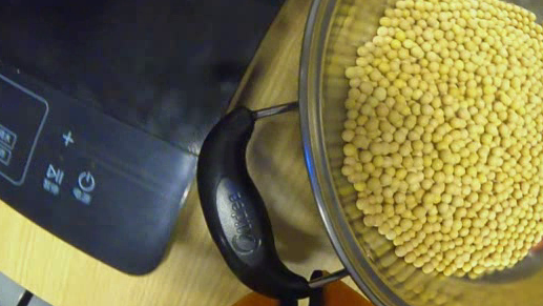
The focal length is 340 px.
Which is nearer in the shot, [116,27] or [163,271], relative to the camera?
[116,27]

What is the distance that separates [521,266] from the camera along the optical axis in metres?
0.158

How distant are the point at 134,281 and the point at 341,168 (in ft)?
0.447

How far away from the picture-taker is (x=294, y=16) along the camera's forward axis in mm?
165

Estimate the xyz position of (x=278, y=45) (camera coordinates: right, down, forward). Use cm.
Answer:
(0.3, -6.4, 16.6)

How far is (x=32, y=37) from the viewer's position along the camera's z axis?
0.389 feet

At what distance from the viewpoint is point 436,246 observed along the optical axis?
0.158 m

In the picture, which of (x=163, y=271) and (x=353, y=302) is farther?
(x=163, y=271)

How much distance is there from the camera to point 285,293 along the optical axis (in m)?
0.112

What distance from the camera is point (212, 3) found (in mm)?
125

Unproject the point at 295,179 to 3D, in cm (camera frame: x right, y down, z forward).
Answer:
(1.2, 1.5, 17.0)

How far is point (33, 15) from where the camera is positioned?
0.389ft

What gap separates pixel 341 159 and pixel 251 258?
7.6 cm

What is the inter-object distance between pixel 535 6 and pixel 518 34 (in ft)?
0.106

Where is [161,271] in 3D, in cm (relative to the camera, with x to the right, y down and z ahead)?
(-6.2, 7.5, 16.8)

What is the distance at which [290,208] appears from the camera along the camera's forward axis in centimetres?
17.0

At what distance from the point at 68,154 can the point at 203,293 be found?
110 millimetres

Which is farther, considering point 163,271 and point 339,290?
point 163,271

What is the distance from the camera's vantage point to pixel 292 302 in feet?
0.375

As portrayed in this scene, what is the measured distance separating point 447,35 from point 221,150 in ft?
0.473

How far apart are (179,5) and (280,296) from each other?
0.448 feet
